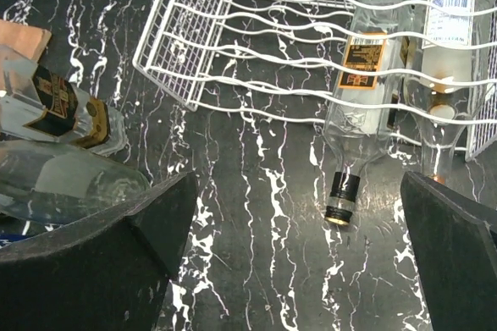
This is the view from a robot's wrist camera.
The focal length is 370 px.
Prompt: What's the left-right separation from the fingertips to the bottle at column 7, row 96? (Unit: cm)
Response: left: 27.8 cm

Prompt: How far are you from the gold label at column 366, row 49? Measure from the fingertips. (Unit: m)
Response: 0.306 m

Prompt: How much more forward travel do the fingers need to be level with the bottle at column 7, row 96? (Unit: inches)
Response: 6.7 in

